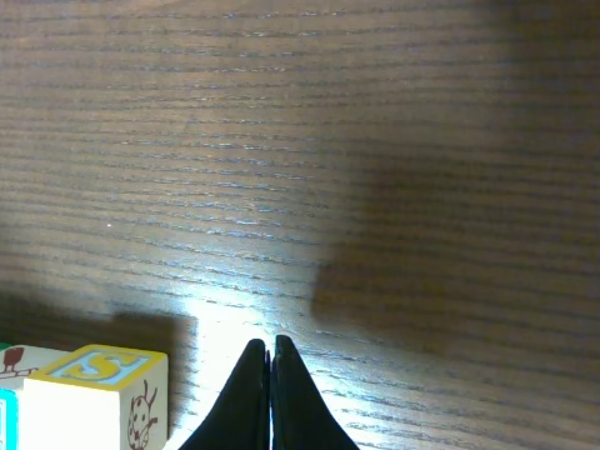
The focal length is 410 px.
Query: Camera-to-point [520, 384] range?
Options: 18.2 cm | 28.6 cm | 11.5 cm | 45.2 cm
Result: 11.5 cm
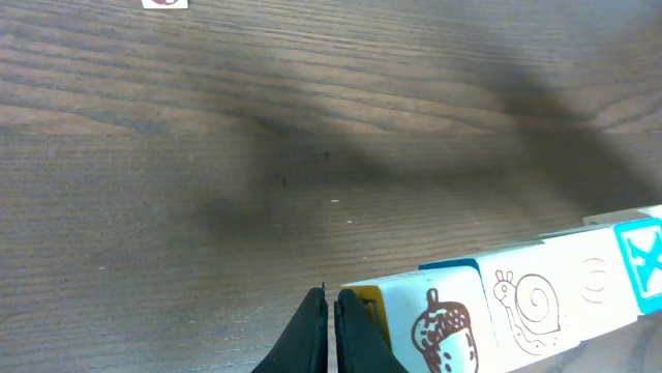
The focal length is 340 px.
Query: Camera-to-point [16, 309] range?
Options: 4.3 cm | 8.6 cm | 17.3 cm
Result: 17.3 cm
